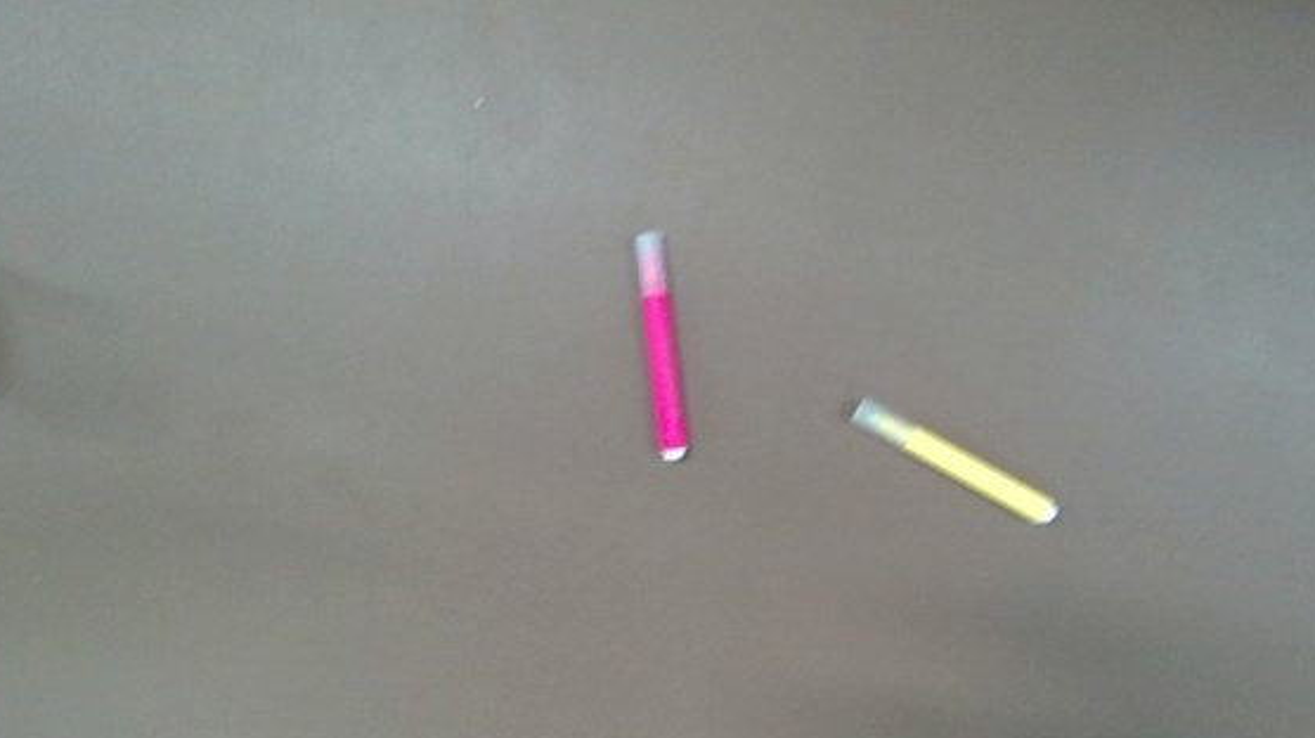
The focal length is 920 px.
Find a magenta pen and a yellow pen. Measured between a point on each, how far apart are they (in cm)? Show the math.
Magenta pen: pixel (665, 346), depth ≈ 54.6 cm
Yellow pen: pixel (956, 462), depth ≈ 54.2 cm
Offset across the image ≈ 18.6 cm
Depth offset = 54.6 − 54.2 = 0.4 cm
Total distance = √(offset across the image² + depth offset²) = √(18.6² + 0.4²) = 18.6 cm
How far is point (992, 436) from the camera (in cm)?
54.3
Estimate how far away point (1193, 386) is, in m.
0.529
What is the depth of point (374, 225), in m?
0.554
